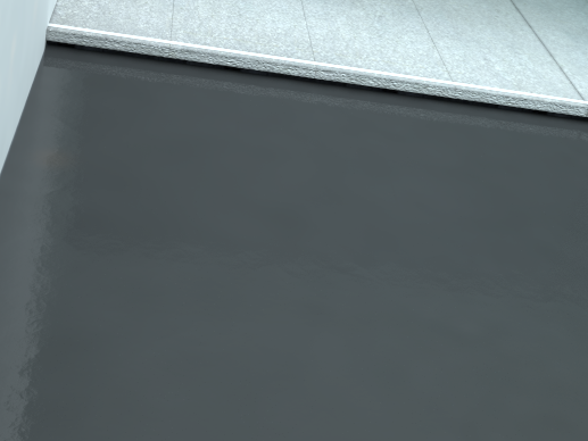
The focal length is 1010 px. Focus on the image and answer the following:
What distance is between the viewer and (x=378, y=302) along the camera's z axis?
2.18m

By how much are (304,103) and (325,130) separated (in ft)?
0.51

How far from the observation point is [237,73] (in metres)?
3.03

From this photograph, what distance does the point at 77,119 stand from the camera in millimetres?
2606

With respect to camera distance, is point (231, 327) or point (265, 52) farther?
point (265, 52)

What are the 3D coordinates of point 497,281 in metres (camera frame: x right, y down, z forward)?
(0.47, 0.14, 2.34)

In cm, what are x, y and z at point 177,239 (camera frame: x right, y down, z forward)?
(-26, 4, 224)

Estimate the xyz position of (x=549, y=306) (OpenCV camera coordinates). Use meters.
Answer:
(0.58, 0.19, 2.30)

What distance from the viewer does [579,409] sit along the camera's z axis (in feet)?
6.60

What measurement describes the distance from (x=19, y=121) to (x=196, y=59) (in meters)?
0.64

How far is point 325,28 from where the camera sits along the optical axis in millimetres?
3320

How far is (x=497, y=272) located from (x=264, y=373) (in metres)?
0.71

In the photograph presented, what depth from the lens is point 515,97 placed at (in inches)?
123

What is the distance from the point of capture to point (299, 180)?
2.56m

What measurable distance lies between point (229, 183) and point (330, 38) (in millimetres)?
967

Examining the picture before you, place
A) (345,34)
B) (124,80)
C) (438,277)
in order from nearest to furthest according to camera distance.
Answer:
(438,277) < (124,80) < (345,34)

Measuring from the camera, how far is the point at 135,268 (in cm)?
212

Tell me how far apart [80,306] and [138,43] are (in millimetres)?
1175

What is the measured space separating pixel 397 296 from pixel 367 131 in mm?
775

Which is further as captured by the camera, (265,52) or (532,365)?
(265,52)

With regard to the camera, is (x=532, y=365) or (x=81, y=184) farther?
(x=81, y=184)

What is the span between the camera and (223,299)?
2.09 m

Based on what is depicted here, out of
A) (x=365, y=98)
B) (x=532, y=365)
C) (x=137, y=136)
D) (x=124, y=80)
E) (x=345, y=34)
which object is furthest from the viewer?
(x=345, y=34)
